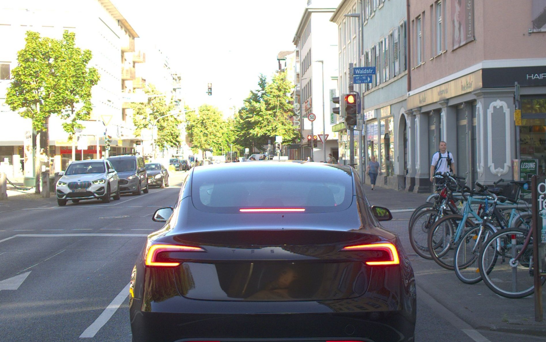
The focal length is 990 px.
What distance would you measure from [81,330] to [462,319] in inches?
139

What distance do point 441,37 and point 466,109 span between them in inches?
155

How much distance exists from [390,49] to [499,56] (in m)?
21.0

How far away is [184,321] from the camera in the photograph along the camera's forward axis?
5.74 m

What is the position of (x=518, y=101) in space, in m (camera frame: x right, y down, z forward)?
(6.72, -1.89, 27.03)

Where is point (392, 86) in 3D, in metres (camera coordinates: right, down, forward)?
(5.69, -3.97, 46.86)

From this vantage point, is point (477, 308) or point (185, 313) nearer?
point (185, 313)

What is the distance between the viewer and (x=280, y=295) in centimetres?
568

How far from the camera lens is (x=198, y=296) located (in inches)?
224

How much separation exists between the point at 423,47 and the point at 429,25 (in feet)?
3.76

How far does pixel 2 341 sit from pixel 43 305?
2.00 meters

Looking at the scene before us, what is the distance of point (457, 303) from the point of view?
398 inches

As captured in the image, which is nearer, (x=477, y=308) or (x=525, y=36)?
(x=477, y=308)

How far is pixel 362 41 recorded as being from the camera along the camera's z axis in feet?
197

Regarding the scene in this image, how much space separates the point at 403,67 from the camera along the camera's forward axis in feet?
142

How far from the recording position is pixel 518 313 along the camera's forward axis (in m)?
9.34

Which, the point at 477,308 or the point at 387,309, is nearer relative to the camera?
the point at 387,309

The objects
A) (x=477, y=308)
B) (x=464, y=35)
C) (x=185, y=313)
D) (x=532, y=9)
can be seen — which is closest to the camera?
(x=185, y=313)

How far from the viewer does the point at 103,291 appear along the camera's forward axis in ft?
36.4

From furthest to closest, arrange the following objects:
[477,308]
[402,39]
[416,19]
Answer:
[402,39] > [416,19] > [477,308]

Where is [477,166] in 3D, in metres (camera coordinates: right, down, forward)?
(6.24, -0.12, 30.10)

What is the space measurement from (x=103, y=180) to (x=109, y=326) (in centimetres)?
2622

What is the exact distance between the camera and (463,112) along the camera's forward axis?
106ft
